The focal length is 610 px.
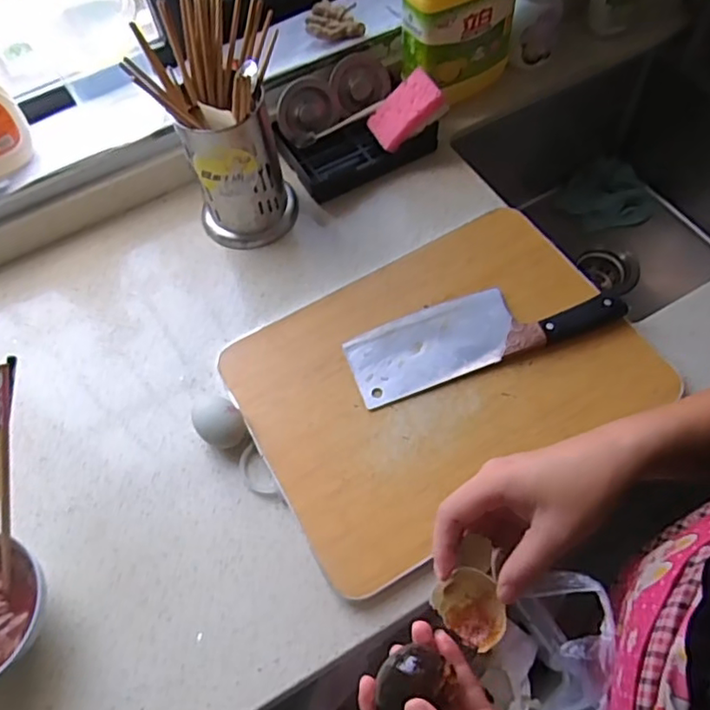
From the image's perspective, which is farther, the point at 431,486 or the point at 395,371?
the point at 395,371

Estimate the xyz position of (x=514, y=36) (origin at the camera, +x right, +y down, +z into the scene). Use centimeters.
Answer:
(21.4, -42.8, 81.8)

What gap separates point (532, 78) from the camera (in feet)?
2.89

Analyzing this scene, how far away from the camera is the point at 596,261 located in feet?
3.27

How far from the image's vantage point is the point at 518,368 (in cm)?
62.4

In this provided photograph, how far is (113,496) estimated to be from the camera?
604 millimetres

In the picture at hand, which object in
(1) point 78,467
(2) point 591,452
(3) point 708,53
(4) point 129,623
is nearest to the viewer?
(2) point 591,452

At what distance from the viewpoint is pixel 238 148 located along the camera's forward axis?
63.1 centimetres

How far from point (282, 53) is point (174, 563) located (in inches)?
24.81

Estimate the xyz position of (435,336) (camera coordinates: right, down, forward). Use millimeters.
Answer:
(85, -20, 646)

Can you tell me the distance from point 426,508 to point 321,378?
0.565 ft

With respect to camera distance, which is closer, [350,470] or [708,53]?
[350,470]

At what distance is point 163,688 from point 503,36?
32.79 inches

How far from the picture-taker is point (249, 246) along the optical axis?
2.461 ft

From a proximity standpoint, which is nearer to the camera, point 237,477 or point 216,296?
point 237,477

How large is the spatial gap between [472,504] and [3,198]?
0.65 meters

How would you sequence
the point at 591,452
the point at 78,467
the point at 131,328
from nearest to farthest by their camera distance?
1. the point at 591,452
2. the point at 78,467
3. the point at 131,328

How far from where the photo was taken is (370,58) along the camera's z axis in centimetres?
80.8

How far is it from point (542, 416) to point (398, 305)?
0.20 metres

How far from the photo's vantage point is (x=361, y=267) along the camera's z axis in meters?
0.73

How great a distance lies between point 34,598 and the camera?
51.6 cm

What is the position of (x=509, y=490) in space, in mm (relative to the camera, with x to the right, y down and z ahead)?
(91, 80, 358)

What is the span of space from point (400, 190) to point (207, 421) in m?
0.39
